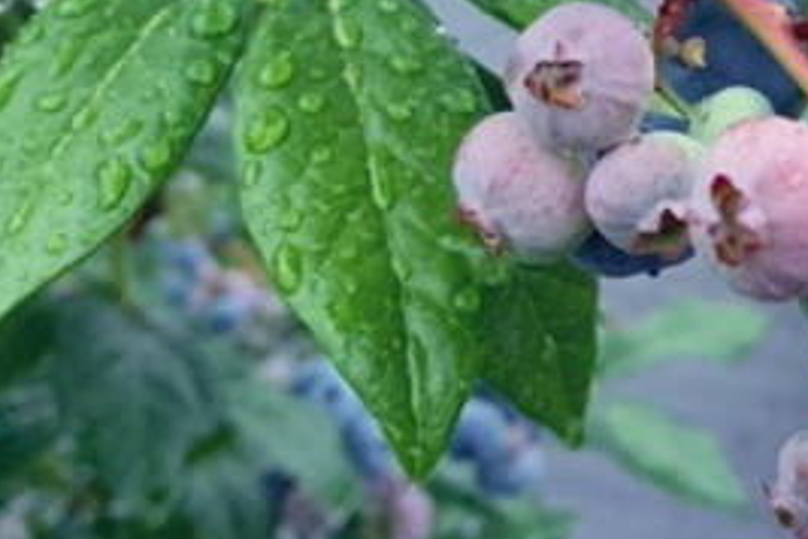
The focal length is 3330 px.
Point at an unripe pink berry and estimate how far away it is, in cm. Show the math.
Pixel: (776, 210)
Edges: (761, 122), (788, 298)
Apparent size = √((788 − 761)² + (298 − 122)²) = 178 px
Actual size ≈ 1.3 cm
Depth = focal length × actual size ÷ apparent size = 3330 × 1.3 ÷ 178 = 24.3 cm
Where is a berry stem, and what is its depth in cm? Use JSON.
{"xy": [767, 28], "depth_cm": 25.6}
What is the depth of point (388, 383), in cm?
26.4
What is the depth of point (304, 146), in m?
0.276
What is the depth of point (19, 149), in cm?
27.9
